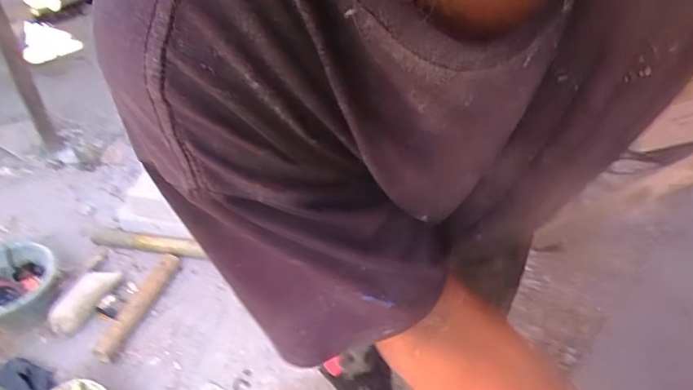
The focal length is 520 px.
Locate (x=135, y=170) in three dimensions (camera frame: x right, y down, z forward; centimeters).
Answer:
(-76.5, -8.7, 187.1)

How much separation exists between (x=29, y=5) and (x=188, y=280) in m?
1.608

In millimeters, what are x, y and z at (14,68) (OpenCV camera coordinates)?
(-1060, -402, 1645)

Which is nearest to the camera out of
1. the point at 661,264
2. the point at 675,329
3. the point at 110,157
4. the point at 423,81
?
the point at 423,81

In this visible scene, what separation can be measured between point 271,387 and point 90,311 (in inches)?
21.71

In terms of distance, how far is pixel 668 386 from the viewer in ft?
3.850

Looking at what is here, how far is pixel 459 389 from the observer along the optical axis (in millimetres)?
355

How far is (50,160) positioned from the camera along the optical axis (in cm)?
192.5

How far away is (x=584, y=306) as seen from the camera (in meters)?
1.367

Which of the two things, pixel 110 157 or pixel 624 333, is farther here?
pixel 110 157

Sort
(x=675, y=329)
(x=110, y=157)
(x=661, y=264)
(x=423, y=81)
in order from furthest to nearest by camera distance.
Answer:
1. (x=110, y=157)
2. (x=661, y=264)
3. (x=675, y=329)
4. (x=423, y=81)

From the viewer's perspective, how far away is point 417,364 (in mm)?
357

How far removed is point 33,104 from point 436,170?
1.833 metres

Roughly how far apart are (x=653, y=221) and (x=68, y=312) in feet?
5.665

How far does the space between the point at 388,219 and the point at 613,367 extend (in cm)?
120.3

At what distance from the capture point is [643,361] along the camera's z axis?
1.232 metres

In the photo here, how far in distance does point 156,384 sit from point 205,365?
0.123 meters

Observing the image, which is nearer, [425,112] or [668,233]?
[425,112]

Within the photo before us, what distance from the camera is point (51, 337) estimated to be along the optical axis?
1332mm

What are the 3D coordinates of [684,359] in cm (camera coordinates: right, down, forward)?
(79.2, 38.5, 120.9)

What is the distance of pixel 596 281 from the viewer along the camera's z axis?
1.423 meters

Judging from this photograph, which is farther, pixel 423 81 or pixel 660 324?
pixel 660 324

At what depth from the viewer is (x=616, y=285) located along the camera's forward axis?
141.3 centimetres
